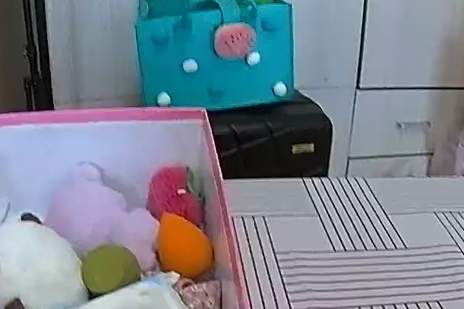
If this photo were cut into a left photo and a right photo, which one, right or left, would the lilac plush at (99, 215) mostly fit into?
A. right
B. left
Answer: B
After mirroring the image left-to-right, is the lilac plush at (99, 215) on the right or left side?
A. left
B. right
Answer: B
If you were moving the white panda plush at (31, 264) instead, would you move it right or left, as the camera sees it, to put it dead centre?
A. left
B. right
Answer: B
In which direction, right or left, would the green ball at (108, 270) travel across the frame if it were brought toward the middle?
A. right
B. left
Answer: A
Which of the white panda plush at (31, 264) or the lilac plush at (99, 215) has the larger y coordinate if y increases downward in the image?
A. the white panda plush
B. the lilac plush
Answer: A
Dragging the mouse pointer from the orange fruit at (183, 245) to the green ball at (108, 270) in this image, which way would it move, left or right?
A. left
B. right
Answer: A
